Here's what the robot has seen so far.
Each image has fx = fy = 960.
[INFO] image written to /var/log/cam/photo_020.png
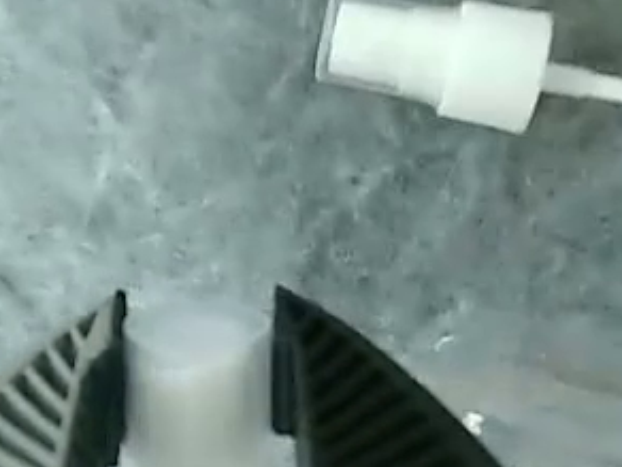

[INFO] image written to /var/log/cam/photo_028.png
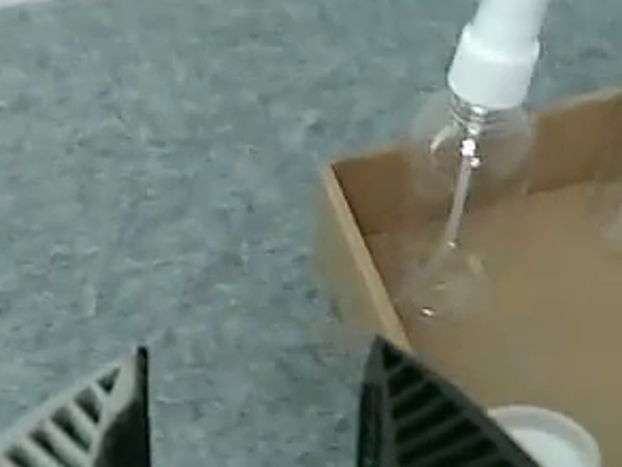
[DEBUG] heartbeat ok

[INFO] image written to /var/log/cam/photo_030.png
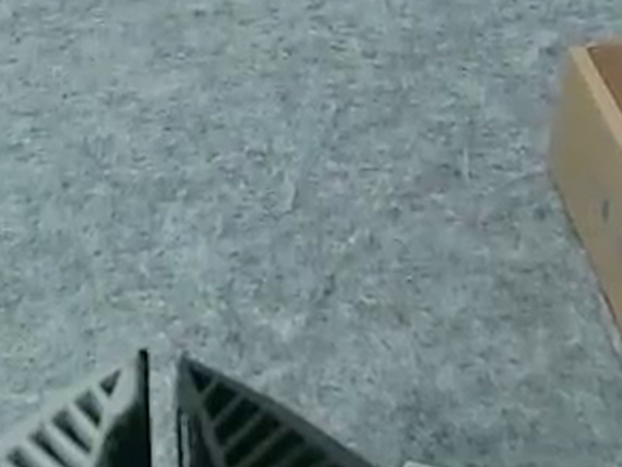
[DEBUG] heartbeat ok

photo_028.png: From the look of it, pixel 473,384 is 32.6 centimeters from the camera.
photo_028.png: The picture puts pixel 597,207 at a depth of 36.0 centimeters.
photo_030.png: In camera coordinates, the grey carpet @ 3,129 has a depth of 32.4 centimeters.
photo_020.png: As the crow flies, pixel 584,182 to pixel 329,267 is 5.2 centimeters.
